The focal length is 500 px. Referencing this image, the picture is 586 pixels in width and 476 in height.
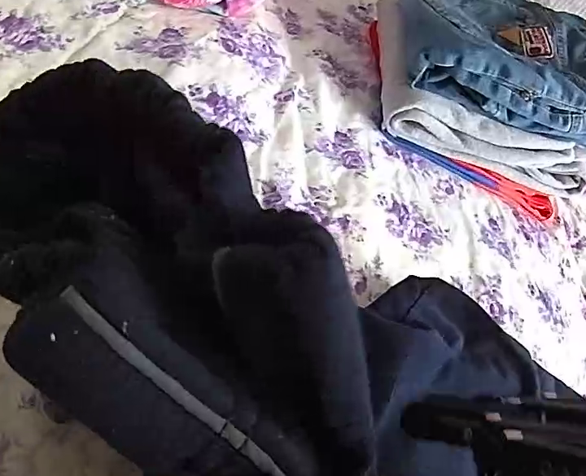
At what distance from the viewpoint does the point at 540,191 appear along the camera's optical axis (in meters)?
0.491

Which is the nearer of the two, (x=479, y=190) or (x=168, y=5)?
(x=168, y=5)

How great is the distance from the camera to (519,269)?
441 mm

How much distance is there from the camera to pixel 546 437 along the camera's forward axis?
0.153m

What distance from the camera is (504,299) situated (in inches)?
15.95

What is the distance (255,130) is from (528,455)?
0.293 meters

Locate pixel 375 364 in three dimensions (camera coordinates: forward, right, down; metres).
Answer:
(0.247, 0.042, 0.064)

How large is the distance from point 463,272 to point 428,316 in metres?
0.124

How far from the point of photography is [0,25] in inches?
12.62

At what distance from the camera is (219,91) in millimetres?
376

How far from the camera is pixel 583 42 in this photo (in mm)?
412

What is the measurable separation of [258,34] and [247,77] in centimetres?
6.6

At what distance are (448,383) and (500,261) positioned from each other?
20.0 cm

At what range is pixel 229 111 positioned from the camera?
0.369 m

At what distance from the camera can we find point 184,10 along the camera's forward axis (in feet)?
1.310

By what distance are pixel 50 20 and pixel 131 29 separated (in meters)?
0.068

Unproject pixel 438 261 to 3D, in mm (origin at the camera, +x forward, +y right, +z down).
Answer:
(395, 117, 17)

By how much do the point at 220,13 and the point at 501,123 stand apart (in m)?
0.268

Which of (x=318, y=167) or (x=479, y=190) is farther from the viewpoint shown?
(x=479, y=190)

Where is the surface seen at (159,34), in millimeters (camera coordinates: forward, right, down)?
(375, -106, -168)
